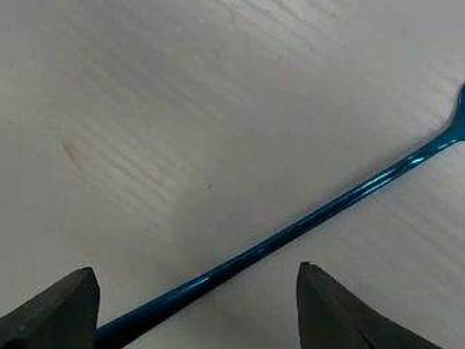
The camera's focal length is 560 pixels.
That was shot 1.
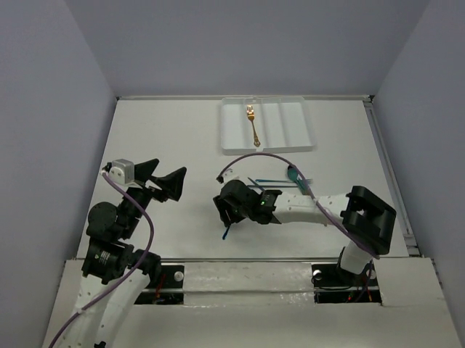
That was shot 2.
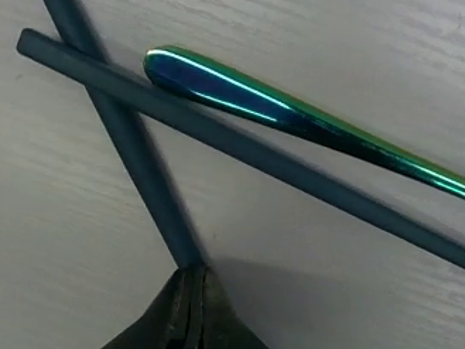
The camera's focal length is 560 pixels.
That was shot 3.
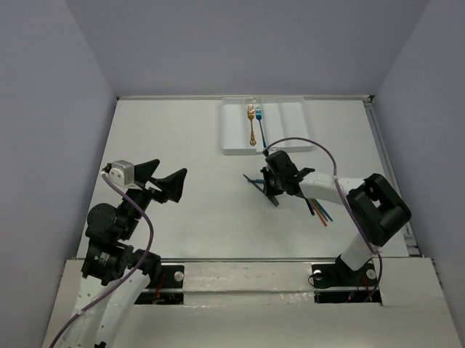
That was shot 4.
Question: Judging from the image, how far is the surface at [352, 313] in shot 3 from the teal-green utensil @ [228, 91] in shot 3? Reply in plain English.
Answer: It comes to 68 mm.

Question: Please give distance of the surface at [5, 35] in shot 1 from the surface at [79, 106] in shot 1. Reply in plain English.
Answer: About 35 mm apart.

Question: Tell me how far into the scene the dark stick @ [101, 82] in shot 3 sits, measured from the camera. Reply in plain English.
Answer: Estimated at 147 mm.

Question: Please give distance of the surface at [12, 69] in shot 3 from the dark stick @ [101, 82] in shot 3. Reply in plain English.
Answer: I'd say 28 mm.

